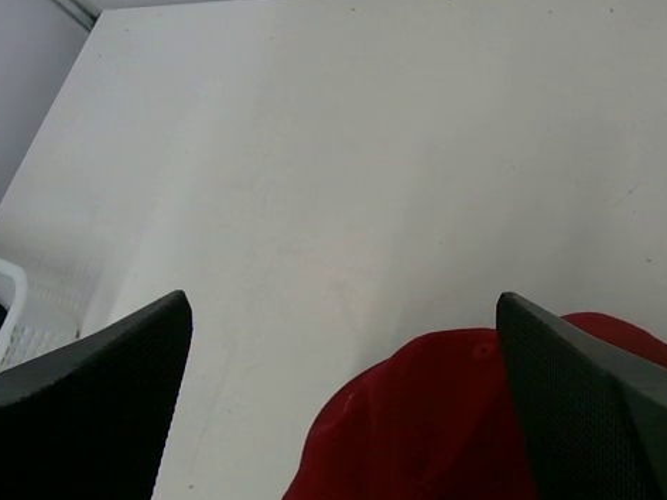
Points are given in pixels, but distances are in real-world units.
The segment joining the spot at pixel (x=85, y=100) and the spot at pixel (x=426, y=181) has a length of 53.7 cm.
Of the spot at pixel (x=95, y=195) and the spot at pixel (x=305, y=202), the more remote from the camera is the spot at pixel (x=95, y=195).
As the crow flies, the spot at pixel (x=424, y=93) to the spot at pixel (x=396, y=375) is 38.0 cm.
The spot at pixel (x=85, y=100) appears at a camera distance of 77.3 cm.
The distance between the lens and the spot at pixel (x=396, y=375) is 19.7 cm.
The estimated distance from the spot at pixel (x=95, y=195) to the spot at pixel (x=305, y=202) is 30.9 cm.
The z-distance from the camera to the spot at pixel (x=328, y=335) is 47.4 cm.
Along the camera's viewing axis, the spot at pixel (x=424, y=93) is 51.8 cm out.
